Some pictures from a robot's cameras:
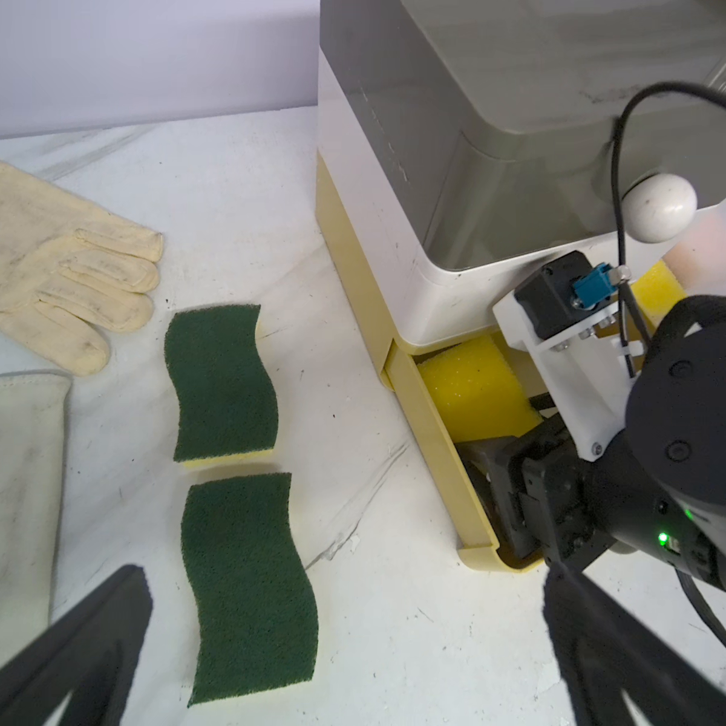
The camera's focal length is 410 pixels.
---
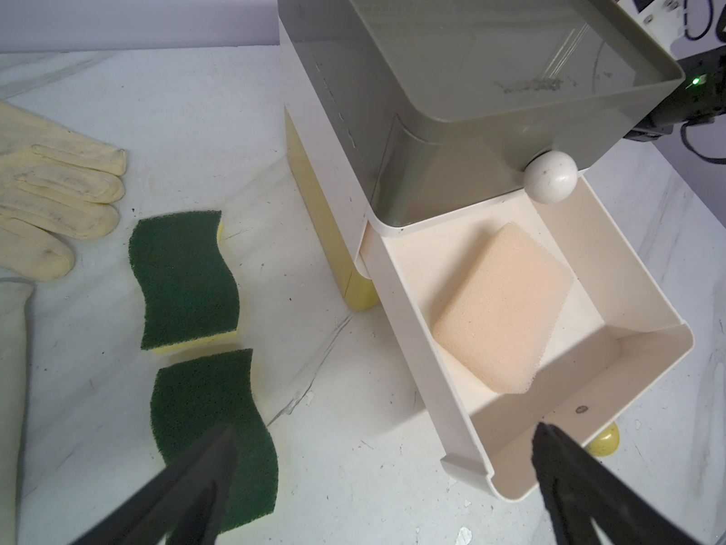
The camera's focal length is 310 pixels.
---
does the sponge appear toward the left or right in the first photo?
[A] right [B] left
[B] left

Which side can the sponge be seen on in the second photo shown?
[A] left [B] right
[B] right

